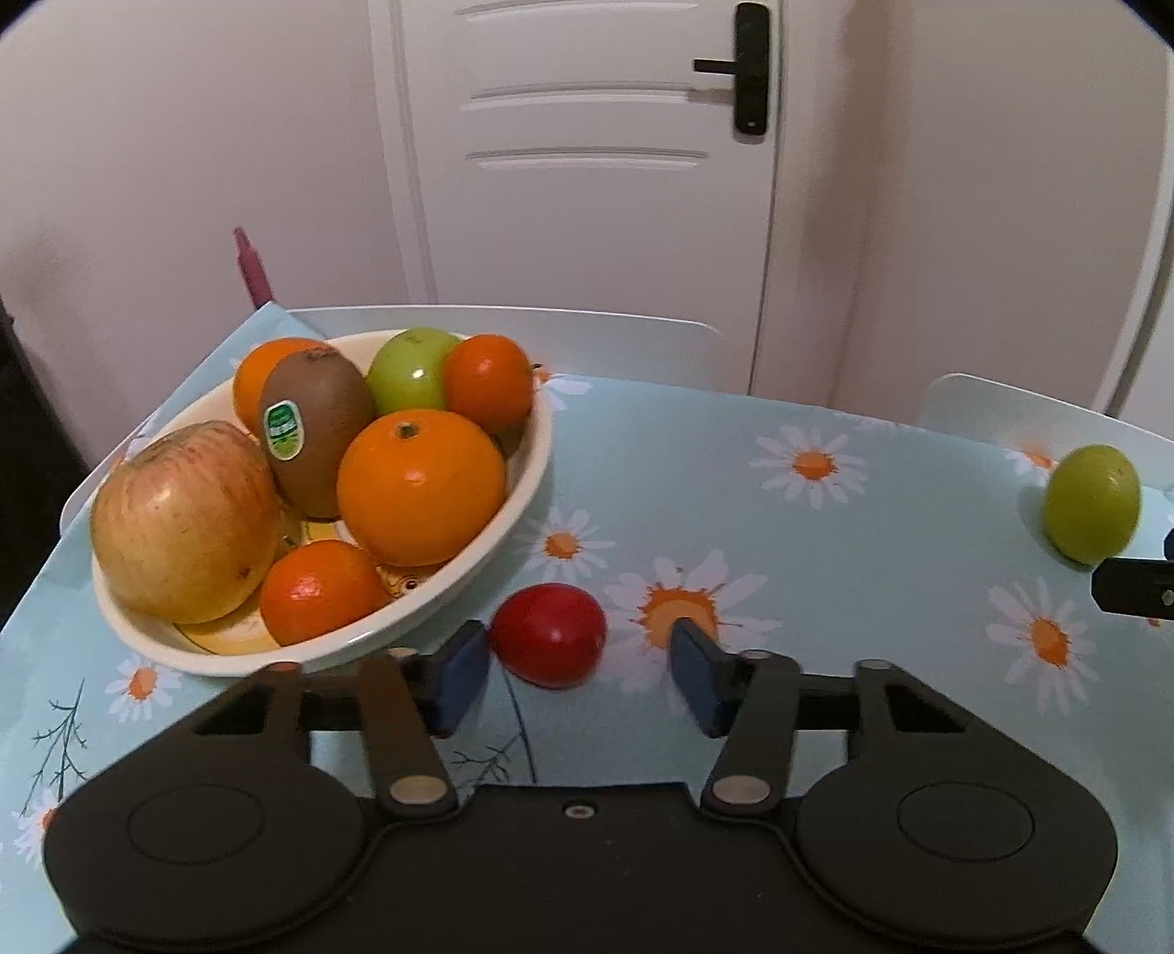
> Quick check: width of the small red fruit at 549,633? Reply in plain English.
Somewhere near 3.3 centimeters.
> How far away does the small red fruit at 549,633 sit from the point where this was shot? Reply in plain English.
The camera is 14.6 centimeters from the small red fruit at 549,633.
> From the camera, how far is the cream bowl at 513,506? Reply in plain English.
16.2 centimeters.
